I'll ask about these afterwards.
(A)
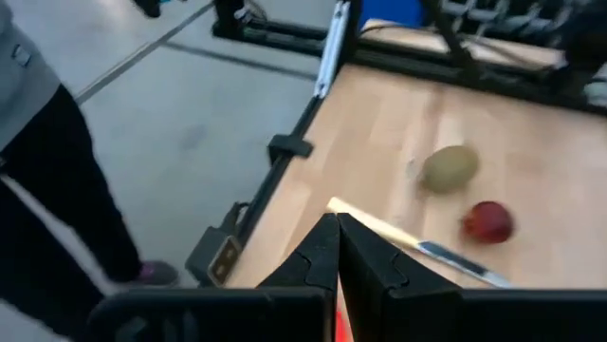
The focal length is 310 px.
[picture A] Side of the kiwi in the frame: right.
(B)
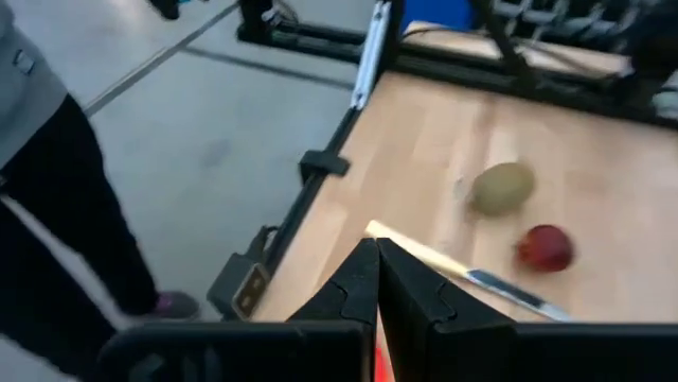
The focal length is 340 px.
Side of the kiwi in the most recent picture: right.
